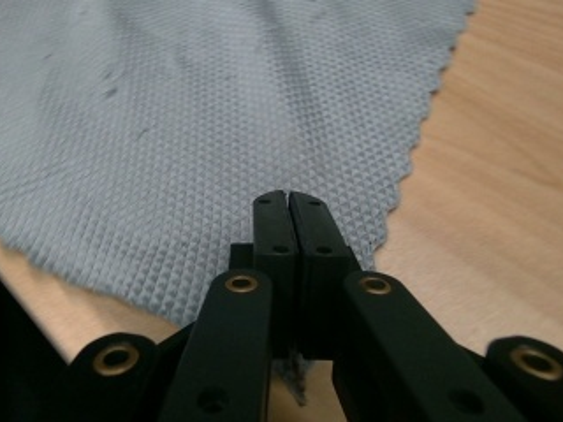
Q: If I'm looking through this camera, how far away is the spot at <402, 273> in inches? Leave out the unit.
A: 3.8
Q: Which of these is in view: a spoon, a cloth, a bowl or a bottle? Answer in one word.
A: cloth
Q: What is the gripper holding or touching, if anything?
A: a corner of the grey-blue cloth
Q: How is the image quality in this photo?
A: a bit soft and grainy
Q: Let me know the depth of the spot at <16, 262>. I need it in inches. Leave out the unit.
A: 4.1
